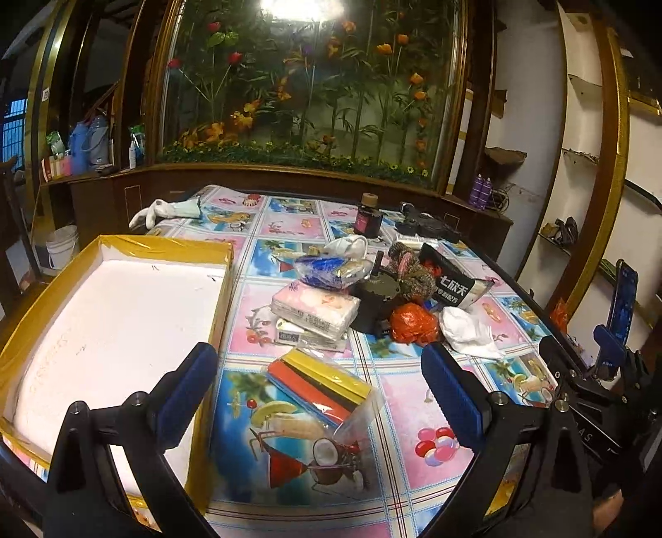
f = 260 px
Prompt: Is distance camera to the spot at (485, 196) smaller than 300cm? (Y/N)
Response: Y

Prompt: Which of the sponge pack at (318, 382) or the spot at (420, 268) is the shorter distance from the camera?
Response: sponge pack at (318, 382)

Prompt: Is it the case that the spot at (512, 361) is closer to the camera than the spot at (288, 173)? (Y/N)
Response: Y

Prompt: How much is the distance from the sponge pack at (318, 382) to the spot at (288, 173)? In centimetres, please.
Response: 125.5

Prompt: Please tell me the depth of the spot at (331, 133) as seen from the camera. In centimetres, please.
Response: 128.7

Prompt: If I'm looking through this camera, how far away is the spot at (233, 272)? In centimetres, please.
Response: 35.2

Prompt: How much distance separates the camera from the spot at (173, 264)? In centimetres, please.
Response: 32.5

